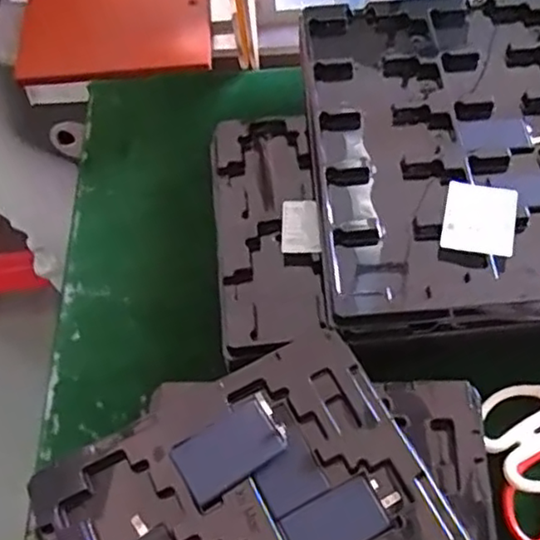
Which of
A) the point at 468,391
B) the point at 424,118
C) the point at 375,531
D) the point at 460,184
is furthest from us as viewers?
the point at 424,118

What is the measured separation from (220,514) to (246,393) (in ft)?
0.26

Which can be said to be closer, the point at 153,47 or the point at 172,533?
the point at 172,533

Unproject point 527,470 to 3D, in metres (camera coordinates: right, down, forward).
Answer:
(0.180, 0.140, 0.447)

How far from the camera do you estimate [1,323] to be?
2.18 metres

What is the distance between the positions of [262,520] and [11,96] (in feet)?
2.43

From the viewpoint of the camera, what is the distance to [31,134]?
3.080 feet

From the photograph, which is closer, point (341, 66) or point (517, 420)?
point (517, 420)

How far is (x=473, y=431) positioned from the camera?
42.0 centimetres

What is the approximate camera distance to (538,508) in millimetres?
431

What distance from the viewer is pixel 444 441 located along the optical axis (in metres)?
0.42

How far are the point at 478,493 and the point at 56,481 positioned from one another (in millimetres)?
261

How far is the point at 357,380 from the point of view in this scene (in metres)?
0.44

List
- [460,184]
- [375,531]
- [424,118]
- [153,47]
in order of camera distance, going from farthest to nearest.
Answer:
1. [153,47]
2. [424,118]
3. [460,184]
4. [375,531]

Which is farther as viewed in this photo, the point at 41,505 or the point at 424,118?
the point at 424,118

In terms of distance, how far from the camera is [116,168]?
620 millimetres

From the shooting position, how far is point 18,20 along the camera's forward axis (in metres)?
0.90

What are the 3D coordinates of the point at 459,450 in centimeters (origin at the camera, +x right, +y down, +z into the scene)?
(12.2, 11.6, 41.5)

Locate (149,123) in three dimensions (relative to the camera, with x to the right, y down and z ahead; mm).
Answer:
(-113, -138, 645)

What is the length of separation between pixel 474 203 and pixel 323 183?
0.12 meters

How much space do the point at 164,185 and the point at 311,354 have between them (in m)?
0.23

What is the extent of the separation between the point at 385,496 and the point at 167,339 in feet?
0.71

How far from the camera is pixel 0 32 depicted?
2.861 ft
